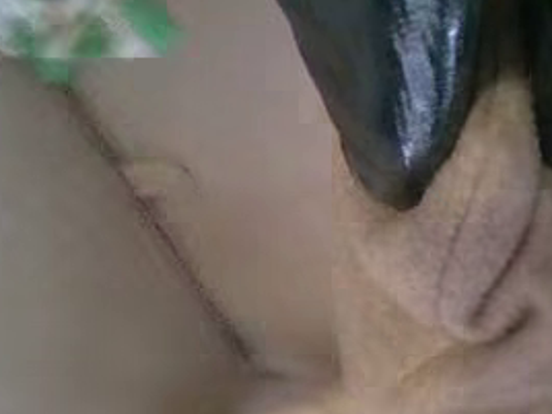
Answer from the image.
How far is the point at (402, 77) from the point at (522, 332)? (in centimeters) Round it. 3 cm
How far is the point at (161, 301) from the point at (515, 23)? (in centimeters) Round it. 83 cm
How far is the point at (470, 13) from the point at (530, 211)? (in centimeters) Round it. 2 cm
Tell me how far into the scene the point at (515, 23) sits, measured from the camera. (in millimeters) 73 mm
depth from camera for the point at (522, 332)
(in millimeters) 78 mm
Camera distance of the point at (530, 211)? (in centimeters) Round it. 7 cm
